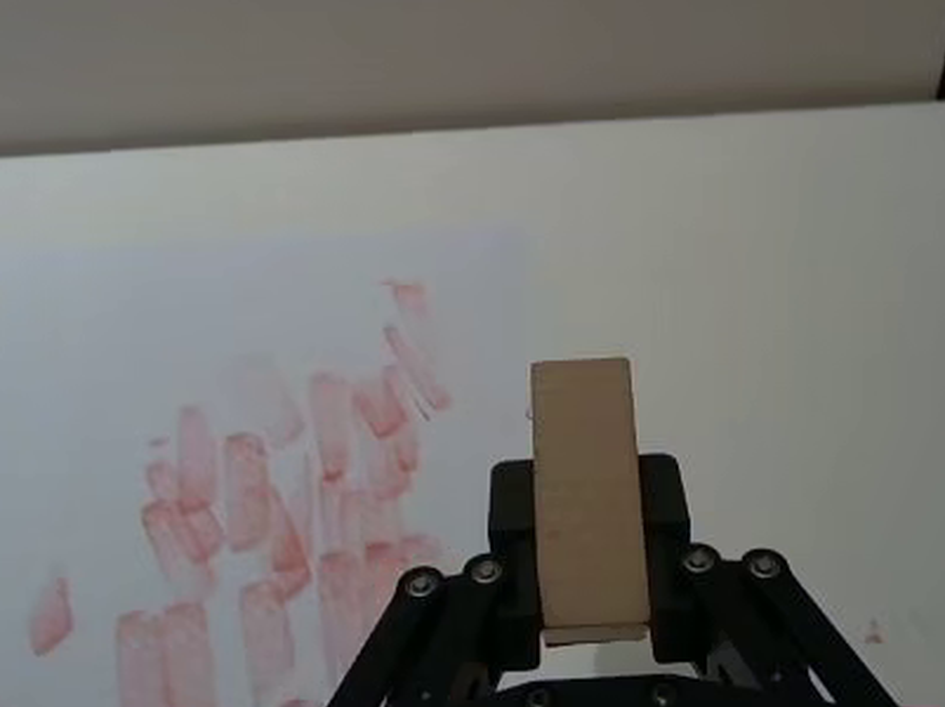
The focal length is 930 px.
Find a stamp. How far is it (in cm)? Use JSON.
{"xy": [587, 496], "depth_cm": 16.2}
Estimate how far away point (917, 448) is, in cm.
28.2
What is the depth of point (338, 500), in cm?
29.0
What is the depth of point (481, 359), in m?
0.32
